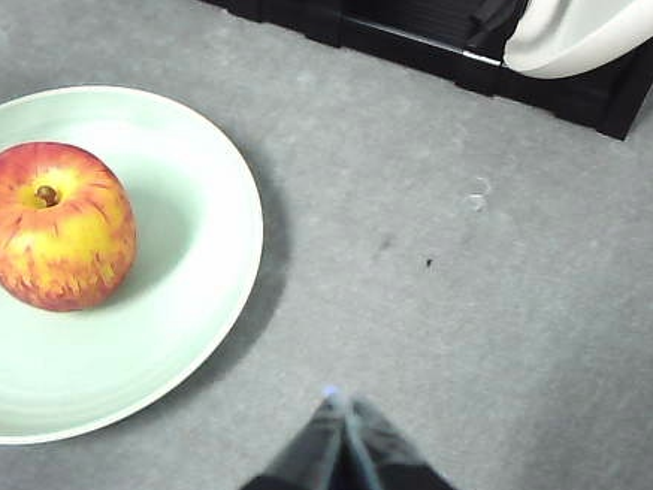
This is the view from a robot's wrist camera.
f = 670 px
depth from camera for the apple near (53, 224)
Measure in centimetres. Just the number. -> 28.7
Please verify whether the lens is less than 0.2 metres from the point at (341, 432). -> yes
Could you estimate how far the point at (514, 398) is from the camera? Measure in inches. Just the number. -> 12.2
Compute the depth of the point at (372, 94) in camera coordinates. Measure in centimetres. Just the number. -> 40.8
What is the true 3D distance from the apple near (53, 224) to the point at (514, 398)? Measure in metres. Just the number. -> 0.219
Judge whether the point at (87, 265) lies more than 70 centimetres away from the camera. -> no
